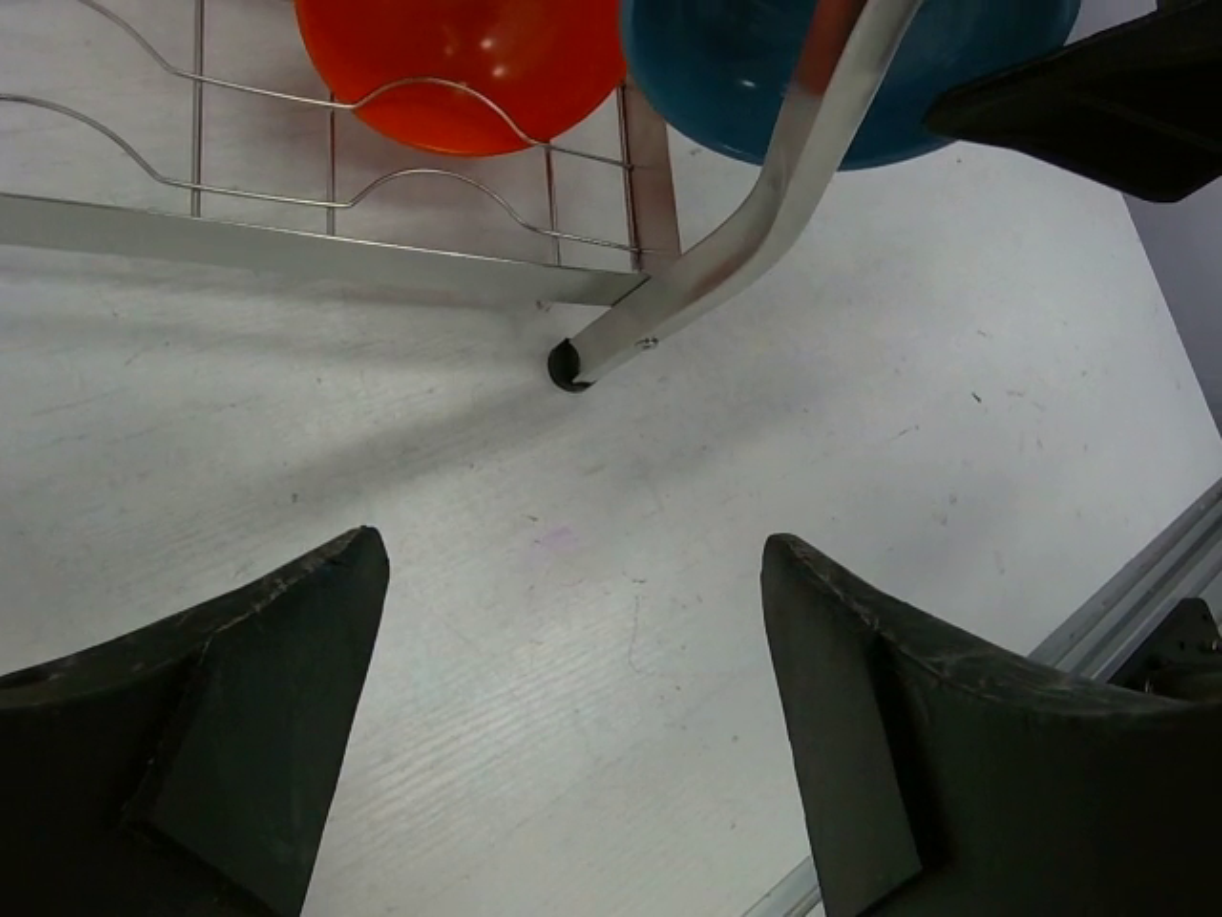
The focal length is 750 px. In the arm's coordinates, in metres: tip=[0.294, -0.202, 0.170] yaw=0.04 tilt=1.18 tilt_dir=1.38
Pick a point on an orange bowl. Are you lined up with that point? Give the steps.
Orange bowl: at (545, 58)
Going straight down, the gripper lands at: (387, 595)
Gap right in the image: about 0.027 m
Gap up in the image: about 0.191 m
Image right, in the arm's axes = (cos(yaw), sin(yaw)) = (cos(0.04), sin(0.04)) = (0.999, 0.040)
Image up, in the arm's axes = (-sin(yaw), cos(yaw)) = (-0.040, 0.999)
Move = gap right * image right + gap up * image up = 0.027 * (0.999, 0.040) + 0.191 * (-0.040, 0.999) = (0.019, 0.192) m
New position = tip + move = (0.294, -0.202) + (0.019, 0.192) = (0.313, -0.010) m
Length of the move = sqrt(0.019^2 + 0.192^2) = 0.193 m
Lined up (within 0.02 m)? 0.193 >= 0.02, so no
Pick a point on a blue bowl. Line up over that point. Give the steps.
Blue bowl: at (711, 62)
Going straight down, the gripper lands at: (387, 595)
Gap right in the image: about 0.058 m
Gap up in the image: about 0.158 m
Image right, in the arm's axes = (cos(yaw), sin(yaw)) = (cos(0.04), sin(0.04)) = (0.999, 0.040)
Image up, in the arm's axes = (-sin(yaw), cos(yaw)) = (-0.040, 0.999)
Move = gap right * image right + gap up * image up = 0.058 * (0.999, 0.040) + 0.158 * (-0.040, 0.999) = (0.052, 0.160) m
New position = tip + move = (0.294, -0.202) + (0.052, 0.160) = (0.346, -0.042) m
Length of the move = sqrt(0.052^2 + 0.160^2) = 0.168 m
Lined up before moving (within 0.02 m)? 0.168 >= 0.02, so no
